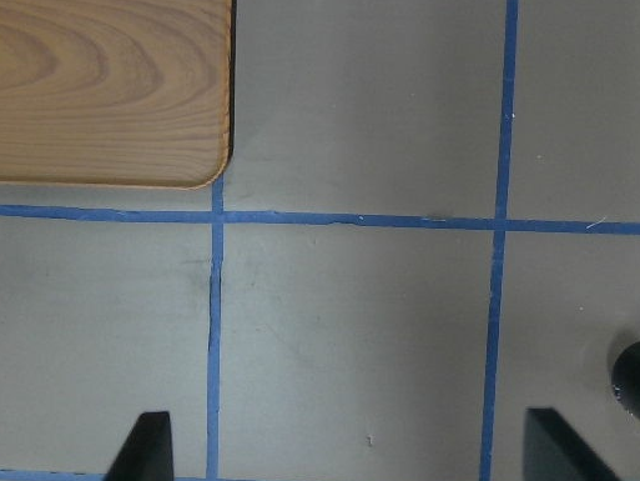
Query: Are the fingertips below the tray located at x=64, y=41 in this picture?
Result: Yes.
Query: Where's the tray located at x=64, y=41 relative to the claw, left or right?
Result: Left!
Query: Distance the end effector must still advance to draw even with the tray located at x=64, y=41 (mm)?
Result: 345mm from the fingertips.
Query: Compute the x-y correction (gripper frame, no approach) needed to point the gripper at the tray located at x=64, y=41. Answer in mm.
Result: Shift 211mm to the left and 169mm up.
